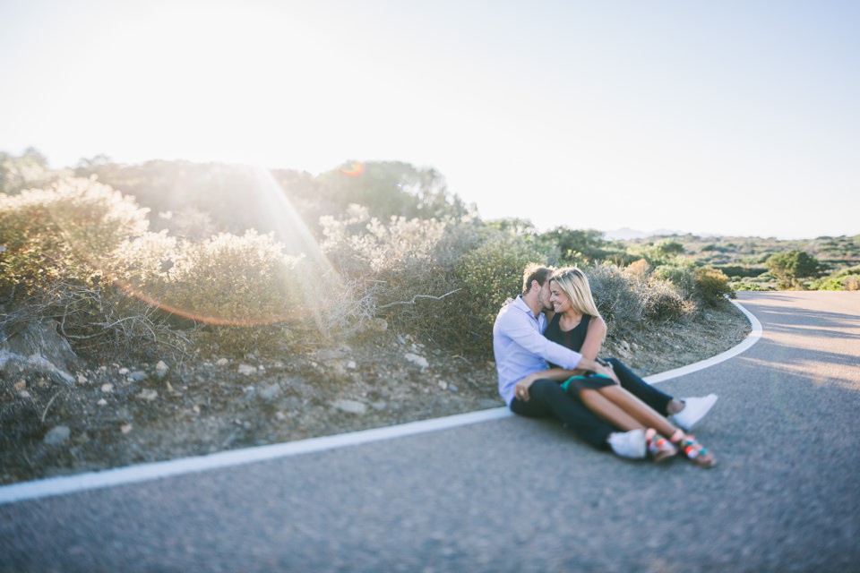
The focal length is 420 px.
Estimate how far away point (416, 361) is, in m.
4.69
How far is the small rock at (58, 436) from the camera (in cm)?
286.3
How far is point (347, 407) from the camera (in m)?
3.61
